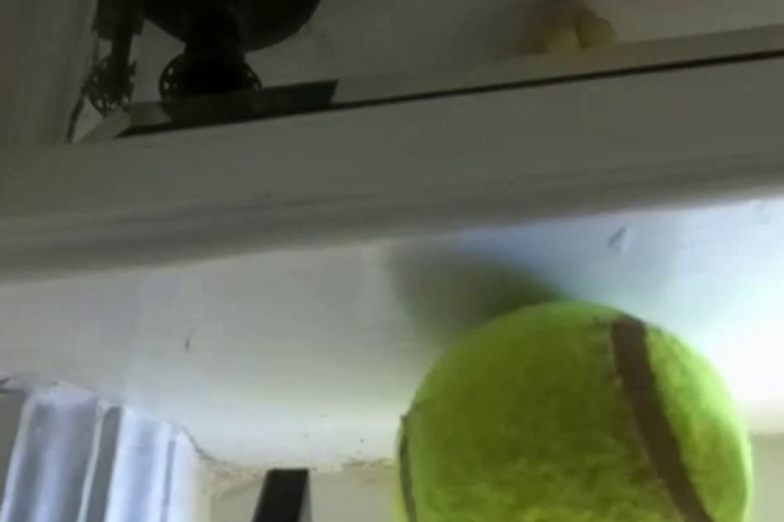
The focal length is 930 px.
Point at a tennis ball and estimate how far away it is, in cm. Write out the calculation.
Pixel: (573, 452)
Opposite edges: (399, 483), (748, 456)
Span in pixels = √((748 − 399)² + (483 − 456)²) = 350 px
Actual span ≈ 5.7 cm
Depth = focal length × actual span ÷ span in pixels = 930 × 5.7 ÷ 350 = 15.1 cm
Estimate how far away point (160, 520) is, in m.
0.197
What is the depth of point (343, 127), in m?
0.209
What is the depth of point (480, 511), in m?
0.145
